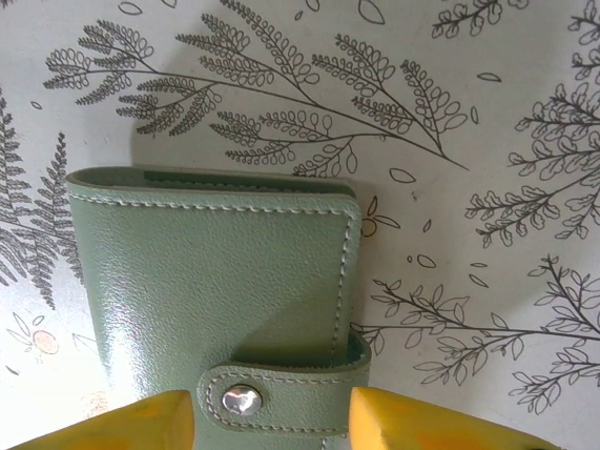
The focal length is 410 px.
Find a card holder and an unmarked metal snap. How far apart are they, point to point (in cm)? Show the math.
Card holder: at (212, 273), depth ≈ 9.6 cm
Unmarked metal snap: at (234, 397), depth ≈ 10.2 cm
Offset in the image plane ≈ 3.2 cm
Depth offset = 10.2 - 9.6 = 0.6 cm
Straight-line distance = sqrt(offset in the image plane^2 + depth offset^2) = sqrt(3.2^2 + 0.6^2) = 3.3 cm
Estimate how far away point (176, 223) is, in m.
0.092
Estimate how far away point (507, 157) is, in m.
0.093
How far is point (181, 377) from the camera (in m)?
0.108
